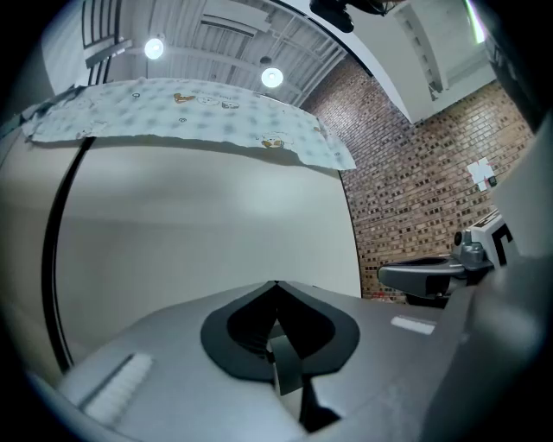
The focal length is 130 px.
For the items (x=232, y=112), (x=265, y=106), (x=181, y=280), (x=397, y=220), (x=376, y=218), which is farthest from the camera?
(x=376, y=218)

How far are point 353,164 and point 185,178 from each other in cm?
57.9

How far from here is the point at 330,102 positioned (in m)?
2.712

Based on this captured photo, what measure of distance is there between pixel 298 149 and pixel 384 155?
224.6cm

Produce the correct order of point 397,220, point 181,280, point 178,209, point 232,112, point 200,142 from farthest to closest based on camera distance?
point 397,220 → point 232,112 → point 200,142 → point 178,209 → point 181,280

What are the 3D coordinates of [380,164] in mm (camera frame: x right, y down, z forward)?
(1709, -905, 1717)

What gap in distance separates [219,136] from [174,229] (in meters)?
0.243

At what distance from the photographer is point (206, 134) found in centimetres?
27.0

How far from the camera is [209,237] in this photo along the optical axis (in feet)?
0.773

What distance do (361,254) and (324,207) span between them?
198.7 centimetres

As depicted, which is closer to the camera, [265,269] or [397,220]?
[265,269]

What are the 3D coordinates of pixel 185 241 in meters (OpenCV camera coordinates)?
(-0.171, 0.041, 0.214)

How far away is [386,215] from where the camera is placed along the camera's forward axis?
160.0cm

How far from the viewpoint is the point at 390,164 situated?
157.5 centimetres

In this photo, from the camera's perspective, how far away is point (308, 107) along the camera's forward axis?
347.2 centimetres

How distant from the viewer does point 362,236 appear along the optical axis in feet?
6.185

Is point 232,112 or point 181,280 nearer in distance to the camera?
point 181,280

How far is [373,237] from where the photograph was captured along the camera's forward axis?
5.676ft

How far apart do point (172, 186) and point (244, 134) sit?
0.781 feet

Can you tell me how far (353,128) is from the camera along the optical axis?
217.2cm

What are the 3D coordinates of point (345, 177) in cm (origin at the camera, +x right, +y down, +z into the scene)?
(132.2, -81.2, 228.4)

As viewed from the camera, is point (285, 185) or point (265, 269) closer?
point (265, 269)

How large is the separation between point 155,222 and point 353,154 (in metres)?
2.908
